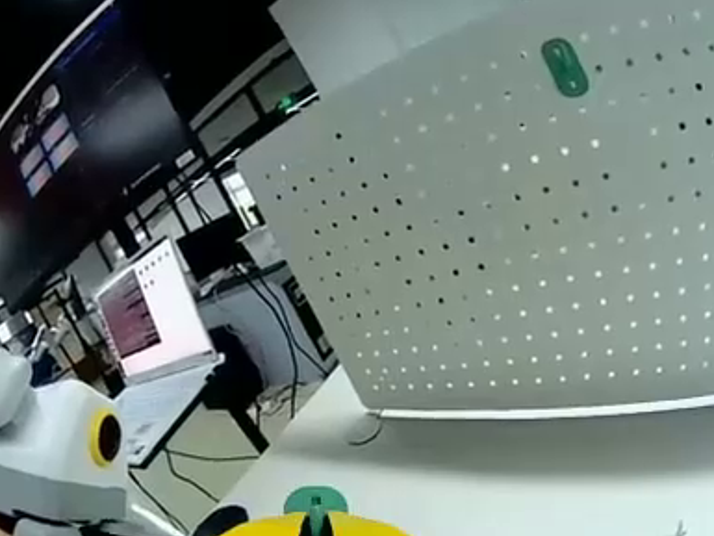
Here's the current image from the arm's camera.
Prompt: How far does the camera sit from pixel 405,405 in centimeters? No need to be exact. Digits only.
Response: 47

Prompt: So which is further, pixel 347,78 or pixel 86,332?
Response: pixel 86,332

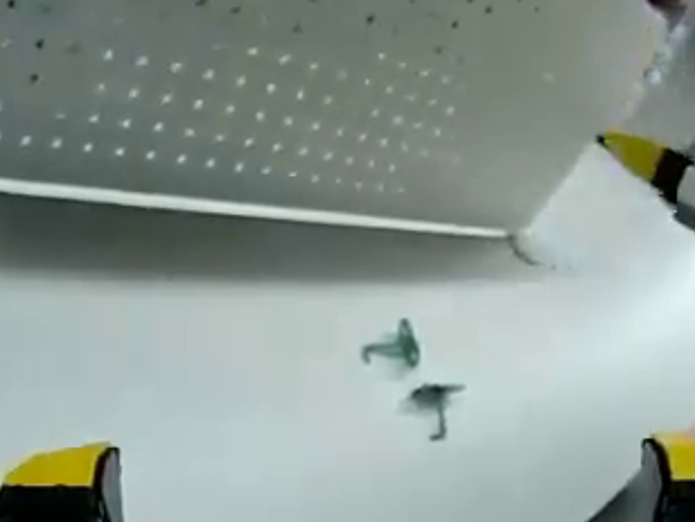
Prompt: How far does the camera sit from pixel 21,376 in centimeters? No need to be exact. Digits only.
Response: 23

Prompt: So which is further, pixel 348,166 or pixel 53,387?
Response: pixel 348,166

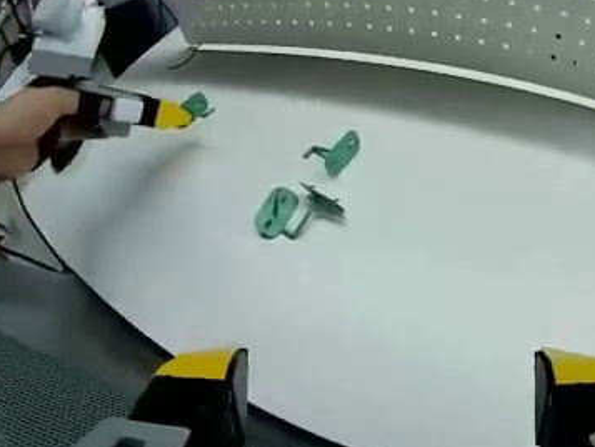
Prompt: How far does the camera sit from pixel 512,210 in centimeters? No need to be exact. Digits only.
Response: 24

Prompt: So which is further, pixel 509,212 or pixel 199,147?
Response: pixel 199,147

